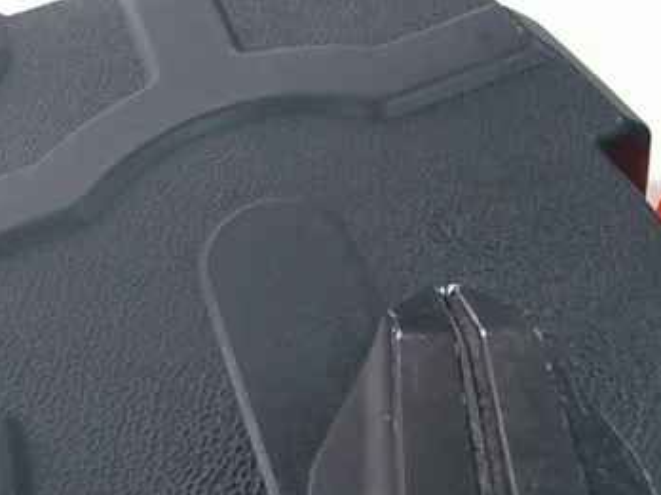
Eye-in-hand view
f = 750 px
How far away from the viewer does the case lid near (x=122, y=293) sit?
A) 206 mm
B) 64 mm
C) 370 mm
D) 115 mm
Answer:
D)
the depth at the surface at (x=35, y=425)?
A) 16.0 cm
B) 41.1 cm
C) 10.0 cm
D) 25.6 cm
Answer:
C)
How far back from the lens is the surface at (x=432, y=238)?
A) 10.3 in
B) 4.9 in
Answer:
B)
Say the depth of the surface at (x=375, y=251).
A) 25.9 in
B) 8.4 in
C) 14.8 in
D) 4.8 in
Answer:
D)
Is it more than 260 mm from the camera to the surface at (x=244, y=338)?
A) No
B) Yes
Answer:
A)
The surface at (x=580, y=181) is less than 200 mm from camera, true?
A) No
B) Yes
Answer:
B)
